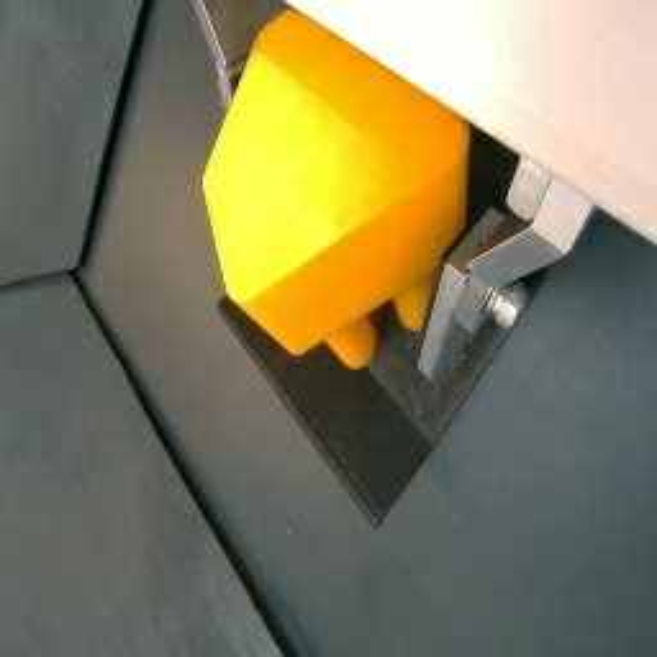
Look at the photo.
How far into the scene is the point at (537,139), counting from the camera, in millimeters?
Approx. 67 millimeters
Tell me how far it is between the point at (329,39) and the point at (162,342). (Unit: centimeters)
Approx. 24.4 centimeters
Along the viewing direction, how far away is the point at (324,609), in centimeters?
Approx. 24.5 centimeters
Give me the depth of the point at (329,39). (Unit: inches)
Approx. 4.2 inches
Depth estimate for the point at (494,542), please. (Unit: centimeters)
Approx. 18.8 centimeters
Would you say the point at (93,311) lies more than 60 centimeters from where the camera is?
No
